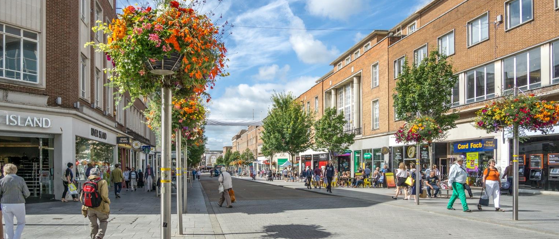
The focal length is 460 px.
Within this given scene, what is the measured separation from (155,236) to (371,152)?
3044cm

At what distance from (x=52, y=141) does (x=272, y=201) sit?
912cm

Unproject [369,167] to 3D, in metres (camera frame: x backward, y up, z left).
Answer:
(-38.67, -4.07, -7.66)

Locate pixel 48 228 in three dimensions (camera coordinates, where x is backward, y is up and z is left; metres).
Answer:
(-10.61, -2.52, 5.33)

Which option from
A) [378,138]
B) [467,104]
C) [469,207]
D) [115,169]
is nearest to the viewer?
[469,207]

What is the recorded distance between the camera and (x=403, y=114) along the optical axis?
21.5 meters

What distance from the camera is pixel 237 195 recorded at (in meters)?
23.4

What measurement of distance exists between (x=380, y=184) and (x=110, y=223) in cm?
2059

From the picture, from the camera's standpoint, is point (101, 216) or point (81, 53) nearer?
point (101, 216)

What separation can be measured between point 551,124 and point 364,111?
28.6 metres

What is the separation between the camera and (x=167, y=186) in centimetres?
691

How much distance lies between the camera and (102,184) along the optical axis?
8.20m

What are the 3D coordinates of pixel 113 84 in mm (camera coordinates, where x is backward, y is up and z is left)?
(-7919, 608, 2881)

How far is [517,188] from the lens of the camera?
35.9 ft

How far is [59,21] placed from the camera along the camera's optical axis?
18185 millimetres

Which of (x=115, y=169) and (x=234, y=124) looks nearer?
(x=115, y=169)

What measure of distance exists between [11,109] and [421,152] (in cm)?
2449

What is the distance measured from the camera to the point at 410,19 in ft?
118

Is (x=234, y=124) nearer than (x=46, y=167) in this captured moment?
No

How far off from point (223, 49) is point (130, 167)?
2962 centimetres

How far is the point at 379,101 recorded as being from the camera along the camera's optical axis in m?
36.5

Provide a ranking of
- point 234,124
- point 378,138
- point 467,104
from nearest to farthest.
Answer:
1. point 467,104
2. point 378,138
3. point 234,124

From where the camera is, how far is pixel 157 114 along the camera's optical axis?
1670cm
